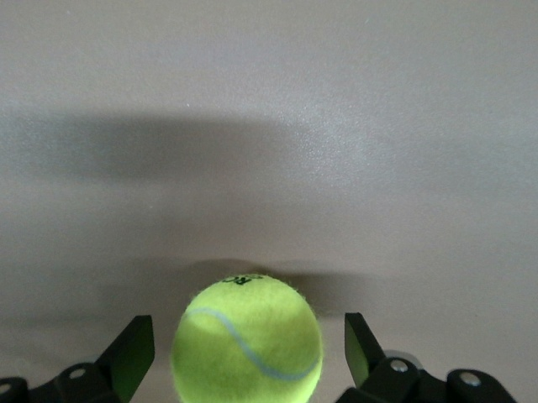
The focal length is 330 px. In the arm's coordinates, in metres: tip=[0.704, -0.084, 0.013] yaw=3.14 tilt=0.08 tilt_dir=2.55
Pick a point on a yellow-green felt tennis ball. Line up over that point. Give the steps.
Yellow-green felt tennis ball: at (247, 337)
Going straight down, the gripper lands at: (249, 321)
Offset right in the image ~ 0.000 m
Offset up in the image ~ 0.015 m (as if seen from straight overhead; perspective puts the point's pixel below the landing spot)
Image right, in the arm's axes = (cos(yaw), sin(yaw)) = (cos(3.14), sin(3.14)) = (-1.000, 0.002)
Image up, in the arm's axes = (-sin(yaw), cos(yaw)) = (-0.002, -1.000)
Move = offset right * image right + offset up * image up = 0.000 * (-1.000, 0.002) + 0.015 * (-0.002, -1.000) = (0.000, -0.015) m
Goal = tip + move = (0.704, -0.084) + (0.000, -0.015) = (0.704, -0.099) m
Length of the move = sqrt(0.000**2 + (-0.015)**2) = 0.015 m
Already lined up (within 0.02 m)? 0.015 < 0.02, so yes
